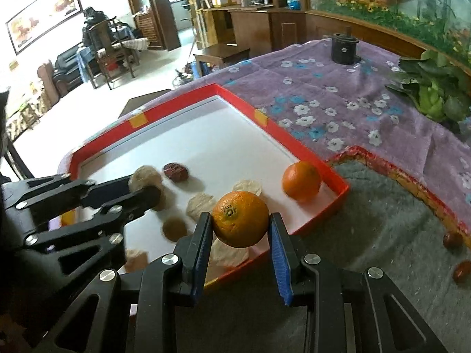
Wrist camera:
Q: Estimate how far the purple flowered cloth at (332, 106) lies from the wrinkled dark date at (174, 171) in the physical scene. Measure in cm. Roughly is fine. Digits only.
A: 24
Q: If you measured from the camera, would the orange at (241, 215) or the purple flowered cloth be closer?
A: orange
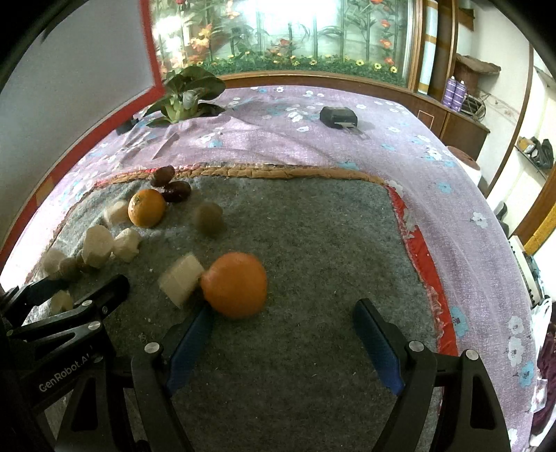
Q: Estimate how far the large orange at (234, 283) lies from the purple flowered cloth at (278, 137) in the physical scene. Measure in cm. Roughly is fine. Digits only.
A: 19
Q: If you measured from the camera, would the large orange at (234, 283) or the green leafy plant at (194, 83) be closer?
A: large orange
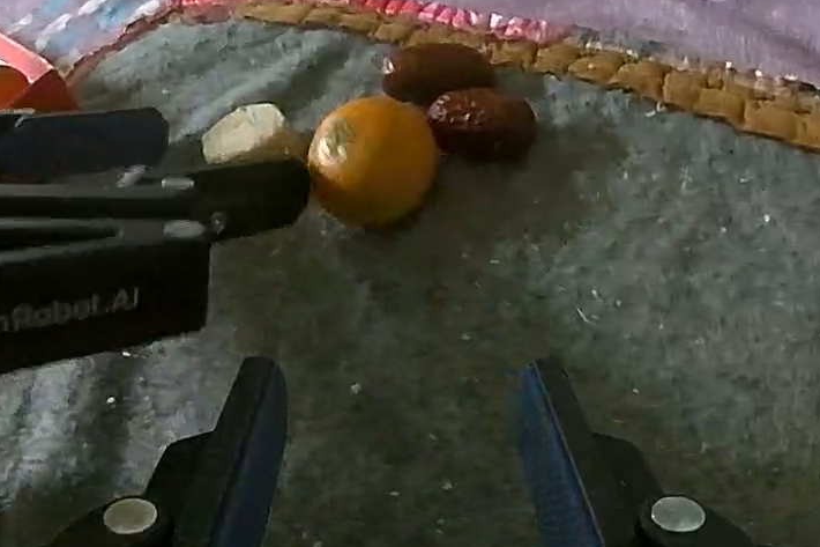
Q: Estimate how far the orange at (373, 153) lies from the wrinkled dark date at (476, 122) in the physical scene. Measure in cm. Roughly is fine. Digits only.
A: 3
